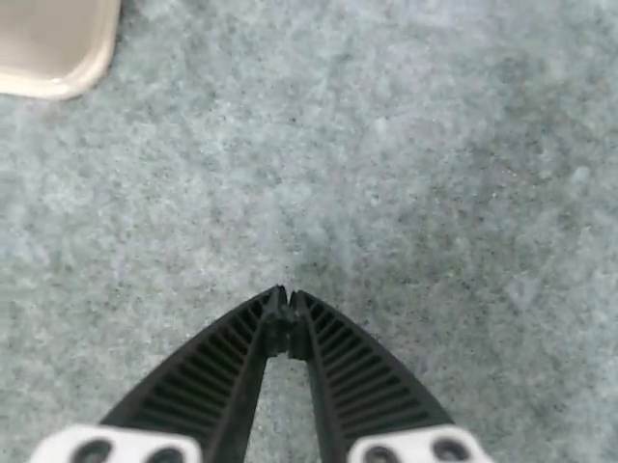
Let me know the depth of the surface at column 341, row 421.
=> 8.4 cm
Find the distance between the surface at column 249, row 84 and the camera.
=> 14.2 cm
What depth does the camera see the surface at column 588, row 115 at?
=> 13.7 cm
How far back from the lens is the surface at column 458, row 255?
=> 13.6 cm
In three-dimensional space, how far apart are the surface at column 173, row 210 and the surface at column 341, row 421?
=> 8.7 cm
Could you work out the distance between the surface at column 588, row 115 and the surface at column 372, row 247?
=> 7.9 cm
